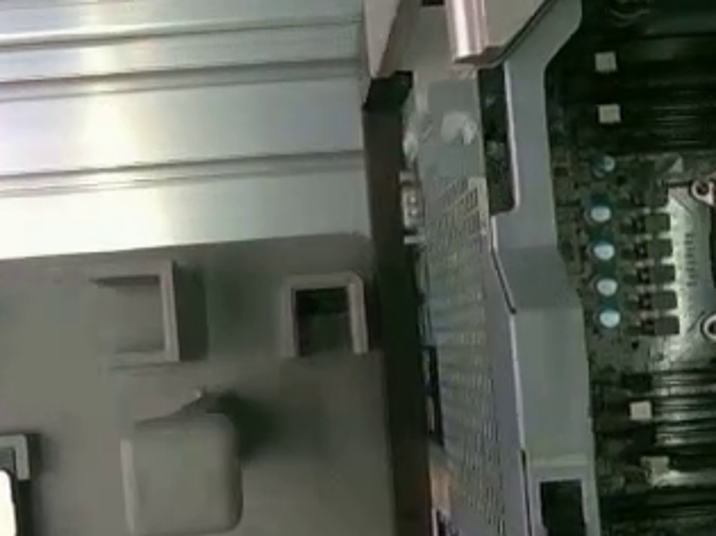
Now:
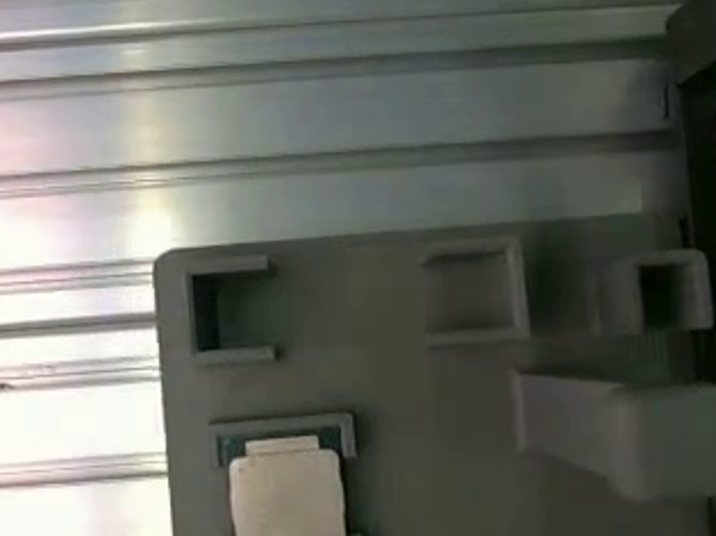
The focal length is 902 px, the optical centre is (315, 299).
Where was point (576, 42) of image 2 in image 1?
[277, 62]
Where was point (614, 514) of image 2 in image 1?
out of view
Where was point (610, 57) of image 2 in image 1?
[311, 78]
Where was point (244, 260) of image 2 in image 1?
out of view
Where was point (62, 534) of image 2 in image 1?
out of view
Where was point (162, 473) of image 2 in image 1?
out of view
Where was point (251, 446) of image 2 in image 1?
out of view
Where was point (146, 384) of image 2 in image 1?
out of view
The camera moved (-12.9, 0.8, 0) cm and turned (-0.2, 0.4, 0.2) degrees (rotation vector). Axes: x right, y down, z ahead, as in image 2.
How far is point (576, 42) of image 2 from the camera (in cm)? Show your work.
In image 1: (277, 62)
Lens distortion: small
Corrected for the turn = (277, 62) rotated by (0.2, -0.4, -0.2) degrees = (270, 59)
Parallax in x = 270 - 576 = -306 px
Pixels from centre = 270 - 315 = -45 px
Depth = (focal length × move right - pixels from centre × move ahead) / parallax = (902 × (-12.9) - (-45) × 0) / (-306) = (-11635.8 - 0) / (-306) = -11635.8 / (-306) = 38.0 cm
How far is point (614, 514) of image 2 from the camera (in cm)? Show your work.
In image 1: out of view, so can't triangulate
Depth ≈ 36.3 cm
